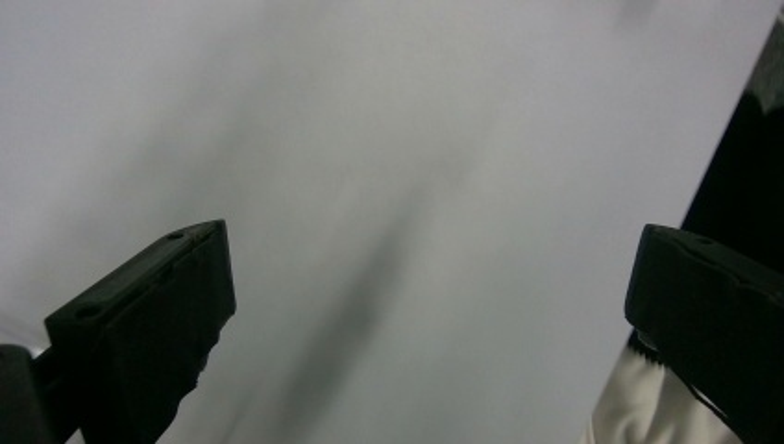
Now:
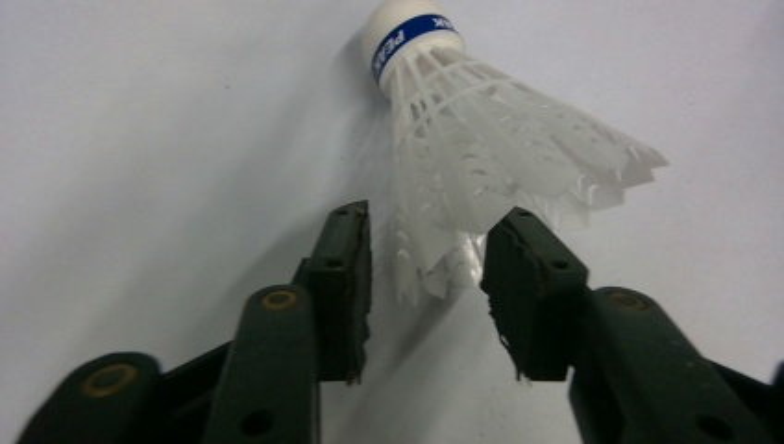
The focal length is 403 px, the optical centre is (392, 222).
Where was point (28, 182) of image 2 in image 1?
out of view
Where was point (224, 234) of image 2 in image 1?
out of view
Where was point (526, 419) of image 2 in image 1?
[351, 56]
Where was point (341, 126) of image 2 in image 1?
out of view
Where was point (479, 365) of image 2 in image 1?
[319, 24]
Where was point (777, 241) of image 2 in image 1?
out of view
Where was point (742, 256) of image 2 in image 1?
out of view
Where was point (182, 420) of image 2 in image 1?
on the gripper
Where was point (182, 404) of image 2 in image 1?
on the gripper
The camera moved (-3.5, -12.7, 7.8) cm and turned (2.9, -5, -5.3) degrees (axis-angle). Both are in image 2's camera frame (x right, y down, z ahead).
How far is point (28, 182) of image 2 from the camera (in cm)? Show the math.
In image 1: out of view, so can't triangulate
Estimated depth ≈ 11.1 cm
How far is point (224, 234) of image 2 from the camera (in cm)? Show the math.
In image 1: out of view, so can't triangulate
Estimated depth ≈ 11.4 cm
